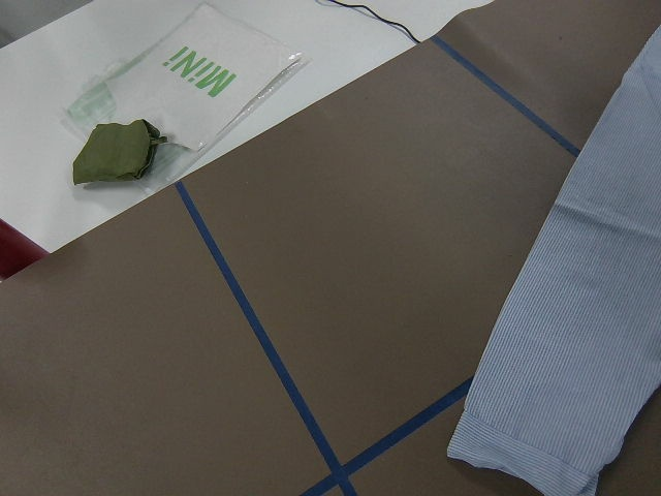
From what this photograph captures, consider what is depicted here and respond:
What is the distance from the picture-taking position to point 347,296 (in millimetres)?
503

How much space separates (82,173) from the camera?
76.2 cm

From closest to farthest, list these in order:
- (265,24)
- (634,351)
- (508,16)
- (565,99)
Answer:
(634,351) < (565,99) < (508,16) < (265,24)

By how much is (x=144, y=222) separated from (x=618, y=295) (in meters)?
0.529

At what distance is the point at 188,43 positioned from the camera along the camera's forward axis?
91.2cm

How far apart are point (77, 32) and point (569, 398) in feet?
3.600

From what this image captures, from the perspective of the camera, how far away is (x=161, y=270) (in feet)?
1.825

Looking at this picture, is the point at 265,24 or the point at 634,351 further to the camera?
the point at 265,24

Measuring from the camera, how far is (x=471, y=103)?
60.0cm

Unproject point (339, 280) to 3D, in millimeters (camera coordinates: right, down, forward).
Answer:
(9, 32, 513)

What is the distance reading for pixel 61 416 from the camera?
1.610 ft

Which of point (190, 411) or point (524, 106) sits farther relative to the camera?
point (524, 106)

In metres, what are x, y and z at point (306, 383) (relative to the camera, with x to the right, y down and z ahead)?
(-0.024, 0.129, 0.466)

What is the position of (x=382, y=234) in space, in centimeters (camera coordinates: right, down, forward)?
(5.7, -1.9, 53.2)

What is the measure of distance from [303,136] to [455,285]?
27.7 centimetres

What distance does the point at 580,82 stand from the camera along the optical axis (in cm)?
58.8

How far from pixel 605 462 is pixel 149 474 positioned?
0.400 meters

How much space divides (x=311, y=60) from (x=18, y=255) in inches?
21.53

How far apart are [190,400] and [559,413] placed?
13.50 inches

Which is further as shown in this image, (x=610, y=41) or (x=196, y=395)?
(x=610, y=41)

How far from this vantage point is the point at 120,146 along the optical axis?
30.34 inches

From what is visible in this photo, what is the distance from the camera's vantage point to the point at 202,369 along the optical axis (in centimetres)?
49.0

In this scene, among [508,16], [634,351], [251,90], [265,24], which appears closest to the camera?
[634,351]
